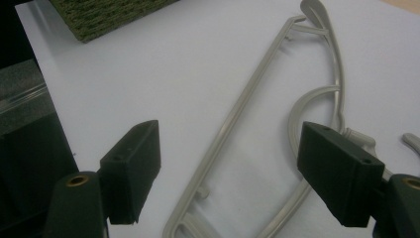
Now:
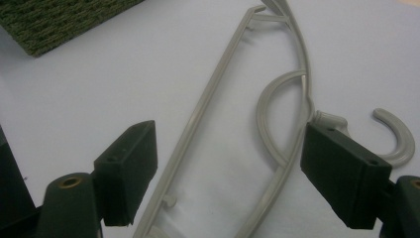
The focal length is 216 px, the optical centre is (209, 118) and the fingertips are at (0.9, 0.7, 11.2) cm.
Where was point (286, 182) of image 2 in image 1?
[310, 191]
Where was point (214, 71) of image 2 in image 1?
[251, 77]
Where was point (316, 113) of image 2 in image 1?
[346, 130]
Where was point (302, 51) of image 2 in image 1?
[338, 66]
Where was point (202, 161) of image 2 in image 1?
[234, 160]
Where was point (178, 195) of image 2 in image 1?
[210, 189]
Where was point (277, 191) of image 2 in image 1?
[302, 199]
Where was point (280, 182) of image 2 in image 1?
[306, 191]
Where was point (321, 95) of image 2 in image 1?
[353, 113]
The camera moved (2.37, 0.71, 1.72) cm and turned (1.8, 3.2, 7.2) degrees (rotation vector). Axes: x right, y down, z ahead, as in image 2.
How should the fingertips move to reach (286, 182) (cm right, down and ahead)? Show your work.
Same point in image 1: (310, 191)
Lens distortion: small
With the camera's turn undone = (310, 191) rotated by (-1.8, -3.2, -7.2) degrees = (305, 184)
Disparity in x = 305 - 286 = 19 px
Pixels from centre = 305 - 209 = 96 px
Depth = (focal length * move right - pixels from centre * move ahead) / disparity = (216 * 2.37 - 96 * 1.72) / 19 = (511.92 - 165.12) / 19 = 346.8 / 19 = 18.3 cm
Right of the camera = (x - centre x) * depth / focal length = (286 - 209) * 18.3 / 216 = 6.5 cm
Down from the camera = (y - centre y) * depth / focal length = (182 - 118) * 18.3 / 216 = 5.4 cm
From the fingertips = (right, down, depth) - fingertips = (6.5, 5.4, 18.3) - (0.9, 0.7, 11.2) = (5.6, 4.7, 7.1) cm
Between the fingers? no
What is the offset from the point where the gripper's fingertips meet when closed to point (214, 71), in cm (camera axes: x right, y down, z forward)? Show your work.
Same point in image 1: (251, 77)
Lens distortion: small
With the camera's turn undone = (251, 77) rotated by (-1.8, -3.2, -7.2) degrees = (233, 80)
Disparity in x = 233 - 214 = 19 px
Pixels from centre = 233 - 209 = 24 px
Depth = (focal length * move right - pixels from centre * move ahead) / disparity = (216 * 2.37 - 24 * 1.72) / 19 = (511.92 - 41.28) / 19 = 470.64 / 19 = 24.8 cm
Right of the camera = (x - centre x) * depth / focal length = (214 - 209) * 24.8 / 216 = 0.6 cm
Down from the camera = (y - centre y) * depth / focal length = (71 - 118) * 24.8 / 216 = -5.4 cm
From the fingertips = (right, down, depth) - fingertips = (0.6, -5.4, 24.8) - (0.9, 0.7, 11.2) = (-0.3, -6.1, 13.6) cm
Between the fingers? no
